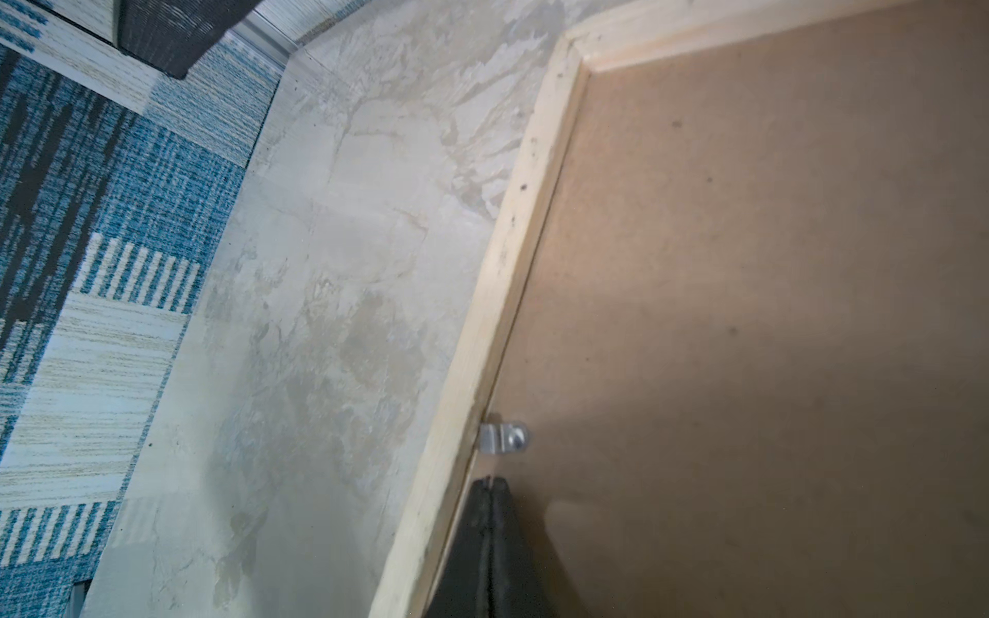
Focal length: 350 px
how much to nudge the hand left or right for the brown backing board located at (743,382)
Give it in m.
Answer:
0.058 m right
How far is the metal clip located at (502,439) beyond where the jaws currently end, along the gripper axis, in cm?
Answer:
1.8 cm
